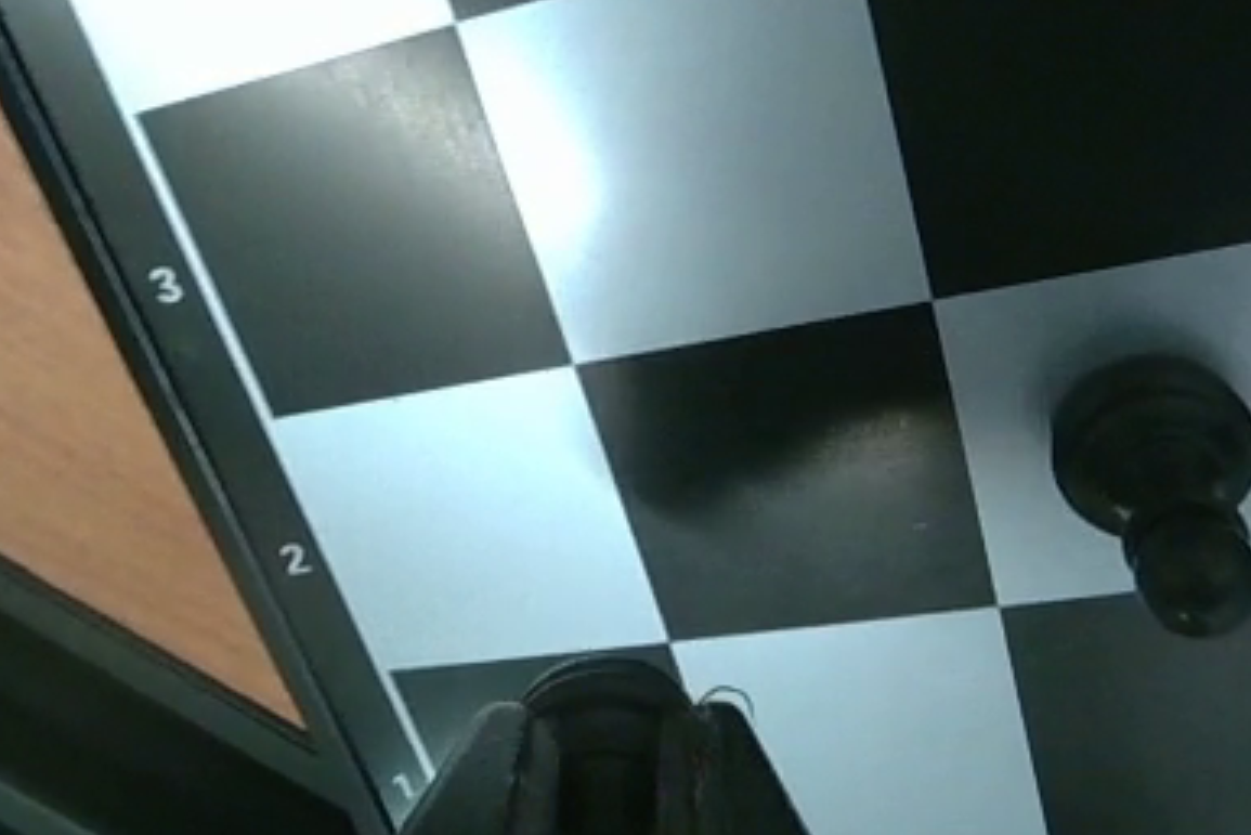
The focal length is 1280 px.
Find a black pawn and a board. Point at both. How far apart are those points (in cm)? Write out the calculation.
Black pawn: pixel (1161, 449), depth ~ 9.6 cm
Board: pixel (635, 34), depth ~ 10.0 cm
Offset in the image plane ~ 5.1 cm
Depth offset = 10.0 - 9.6 = 0.4 cm
Straight-line distance = sqrt(offset in the image plane**2 + depth offset**2) = sqrt(5.1**2 + 0.4**2) = 5.1 cm
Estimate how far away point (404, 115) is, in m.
0.107
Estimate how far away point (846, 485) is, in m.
0.114
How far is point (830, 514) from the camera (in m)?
0.116
